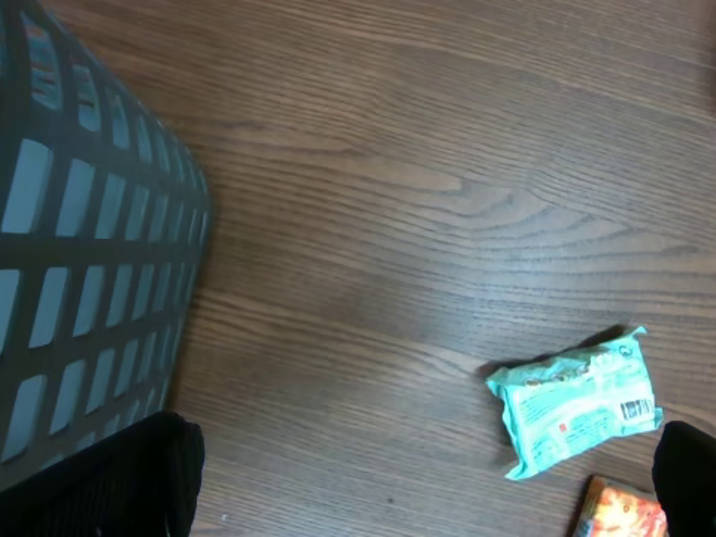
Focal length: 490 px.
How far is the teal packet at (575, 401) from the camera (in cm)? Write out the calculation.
Physical span ~ 6.9 cm
Opposite edges: (561, 353), (589, 448)
Apparent span = sqrt((589 - 561)**2 + (448 - 353)**2) = 99 px
Depth = focal length * physical span / apparent span = 490 * 6.9 / 99 = 34.2 cm
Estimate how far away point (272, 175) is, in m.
0.34
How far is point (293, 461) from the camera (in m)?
0.35
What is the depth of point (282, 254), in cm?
34.4
